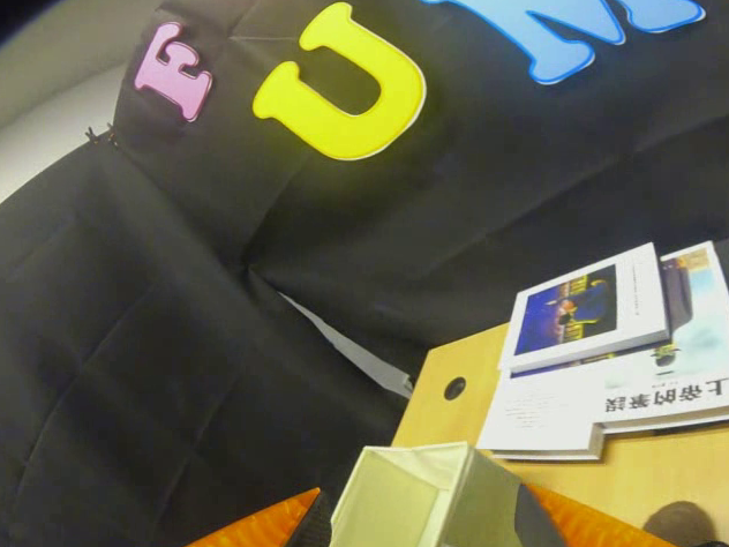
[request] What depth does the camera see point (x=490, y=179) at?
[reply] 59.8 cm from the camera.
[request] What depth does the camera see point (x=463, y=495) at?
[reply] 27.2 cm from the camera.
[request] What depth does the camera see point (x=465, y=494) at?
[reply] 27.3 cm from the camera.
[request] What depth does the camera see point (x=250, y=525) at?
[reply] 9.4 cm from the camera.
